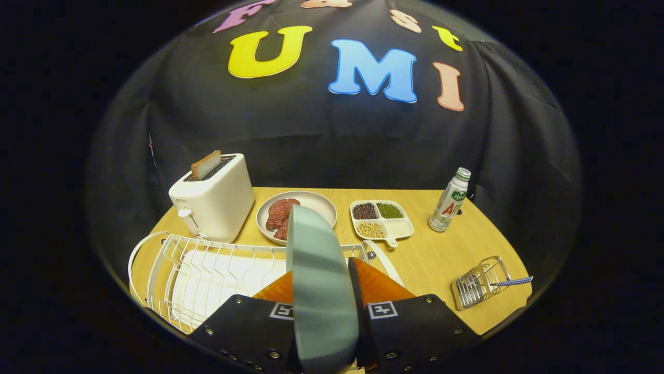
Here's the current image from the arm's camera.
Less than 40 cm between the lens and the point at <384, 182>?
No.

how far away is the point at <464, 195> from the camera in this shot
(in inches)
12.7

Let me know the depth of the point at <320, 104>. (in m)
0.512

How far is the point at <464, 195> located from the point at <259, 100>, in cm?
69.1

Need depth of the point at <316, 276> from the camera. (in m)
0.093

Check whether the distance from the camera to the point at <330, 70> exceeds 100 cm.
No.

